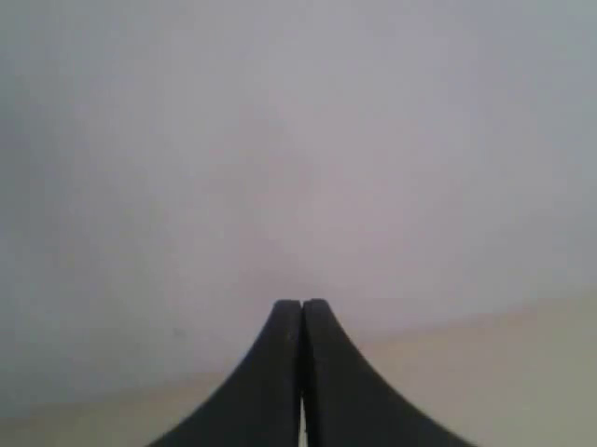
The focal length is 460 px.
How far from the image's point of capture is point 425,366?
2.135 feet

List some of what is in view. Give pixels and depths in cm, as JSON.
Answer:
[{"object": "plain wall", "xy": [281, 140], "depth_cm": 54.5}]

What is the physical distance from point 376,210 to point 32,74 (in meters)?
0.431

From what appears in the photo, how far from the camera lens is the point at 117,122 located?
1.784 ft

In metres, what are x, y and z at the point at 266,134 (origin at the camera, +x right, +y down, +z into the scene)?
(-0.036, -0.082, 0.542)

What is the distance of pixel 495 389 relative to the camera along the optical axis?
56.8 centimetres

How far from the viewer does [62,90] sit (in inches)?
20.76

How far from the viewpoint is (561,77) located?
492 mm

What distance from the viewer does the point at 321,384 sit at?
78 mm

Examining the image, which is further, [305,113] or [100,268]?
[100,268]

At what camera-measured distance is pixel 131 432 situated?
0.730m

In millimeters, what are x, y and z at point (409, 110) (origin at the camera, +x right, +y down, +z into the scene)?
(126, -106, 518)

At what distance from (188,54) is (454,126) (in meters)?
0.306

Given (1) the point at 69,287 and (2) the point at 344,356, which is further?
(1) the point at 69,287

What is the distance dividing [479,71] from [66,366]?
0.750m

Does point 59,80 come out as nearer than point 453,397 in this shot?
Yes

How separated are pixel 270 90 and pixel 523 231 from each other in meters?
0.364

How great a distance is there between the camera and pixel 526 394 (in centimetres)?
54.4
